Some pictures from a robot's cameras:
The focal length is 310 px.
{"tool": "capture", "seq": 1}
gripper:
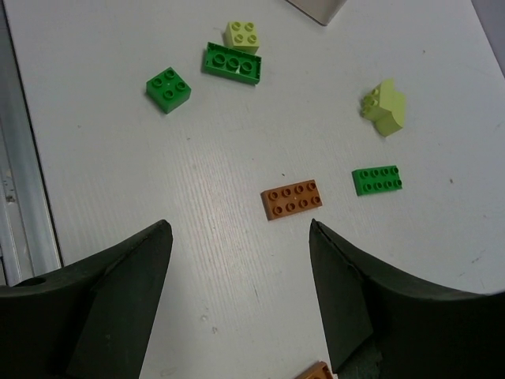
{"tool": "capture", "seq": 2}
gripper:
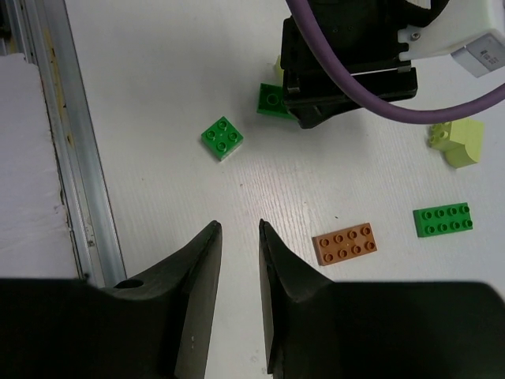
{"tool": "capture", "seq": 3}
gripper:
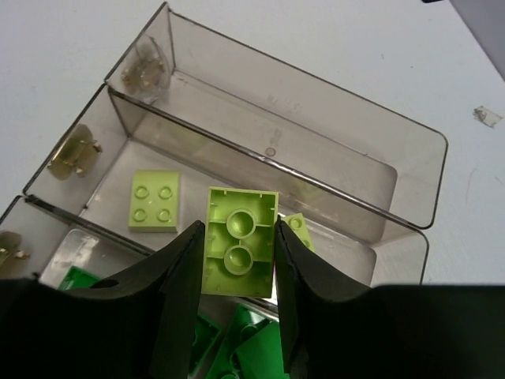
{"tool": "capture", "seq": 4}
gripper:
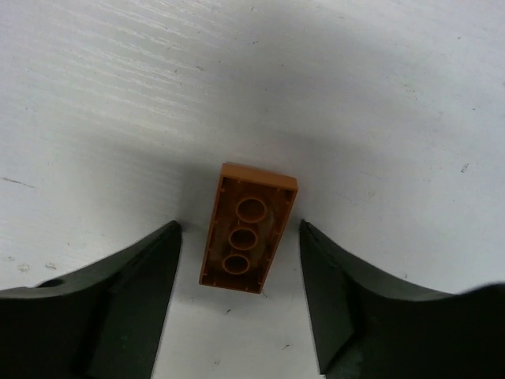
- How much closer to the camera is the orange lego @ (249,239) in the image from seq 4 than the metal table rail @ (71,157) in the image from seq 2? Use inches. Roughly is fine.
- 7 inches
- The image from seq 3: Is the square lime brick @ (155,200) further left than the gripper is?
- Yes
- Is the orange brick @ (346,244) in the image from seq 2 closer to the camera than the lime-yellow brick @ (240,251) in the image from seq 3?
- No
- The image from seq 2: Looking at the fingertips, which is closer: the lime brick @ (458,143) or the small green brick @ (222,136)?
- The small green brick
